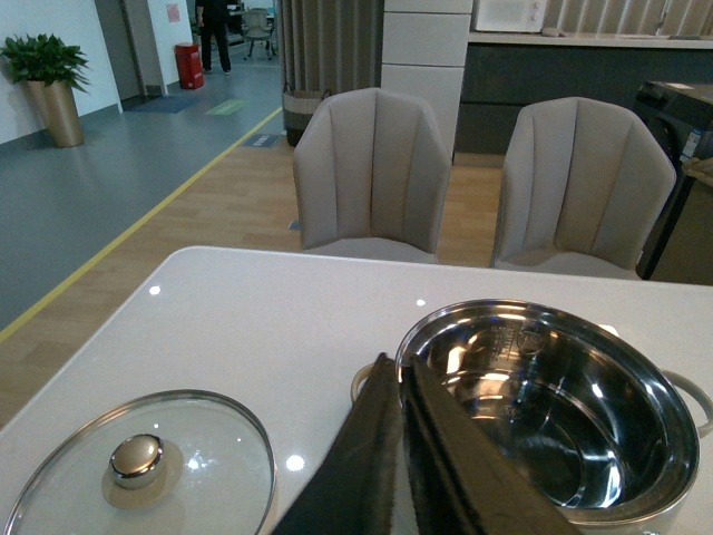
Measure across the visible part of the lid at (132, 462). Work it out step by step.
Actual span: about 23.5 cm
Edge pixels: (43, 463), (273, 461)
Span in pixels = sqrt((273 - 43)^2 + (463 - 461)^2) = 230 px
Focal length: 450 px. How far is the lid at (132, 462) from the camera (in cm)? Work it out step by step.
Depth = focal length * actual span / span in pixels = 450 * 23.5 / 230 = 46.0 cm
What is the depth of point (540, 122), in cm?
129.3
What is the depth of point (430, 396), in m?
0.09
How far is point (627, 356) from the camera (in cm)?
41.3
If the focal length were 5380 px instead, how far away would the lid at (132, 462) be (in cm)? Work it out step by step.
Depth = focal length * actual span / span in pixels = 5380 * 23.5 / 230 = 549.7 cm
